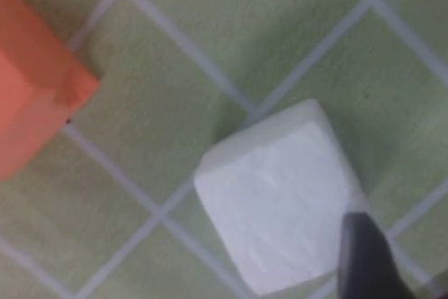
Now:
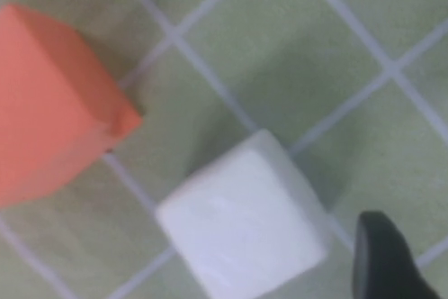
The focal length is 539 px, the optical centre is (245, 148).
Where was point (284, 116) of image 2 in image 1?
[257, 66]
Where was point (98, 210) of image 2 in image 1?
[67, 188]
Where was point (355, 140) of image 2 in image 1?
[337, 83]
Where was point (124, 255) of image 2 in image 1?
[101, 233]
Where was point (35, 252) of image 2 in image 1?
[7, 239]
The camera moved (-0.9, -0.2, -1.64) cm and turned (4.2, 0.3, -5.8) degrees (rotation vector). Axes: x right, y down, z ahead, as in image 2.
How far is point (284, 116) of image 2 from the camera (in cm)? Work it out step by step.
Same point in image 1: (257, 66)
Lens distortion: small
Corrected for the turn = (257, 66) rotated by (-4.2, -0.3, 5.8) degrees = (260, 107)
Disparity in x = 260 - 284 = -24 px
Pixels from centre = 260 - 245 = 15 px
Depth = (focal length × move right - pixels from centre × move ahead) / disparity = (539 × (-0.9) - 15 × (-1.64)) / (-24) = (-485.1 - (-24.6)) / (-24) = -460.5 / (-24) = 19.2 cm
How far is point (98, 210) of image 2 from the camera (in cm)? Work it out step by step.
Same point in image 1: (67, 188)
Lens distortion: small
Corrected for the turn = (67, 188) rotated by (-4.2, -0.3, 5.8) degrees = (57, 209)
Disparity in x = 57 - 98 = -41 px
Pixels from centre = 57 - 245 = -188 px
Depth = (focal length × move right - pixels from centre × move ahead) / disparity = (539 × (-0.9) - (-188) × (-1.64)) / (-41) = (-485.1 - 308.32) / (-41) = -793.42 / (-41) = 19.4 cm
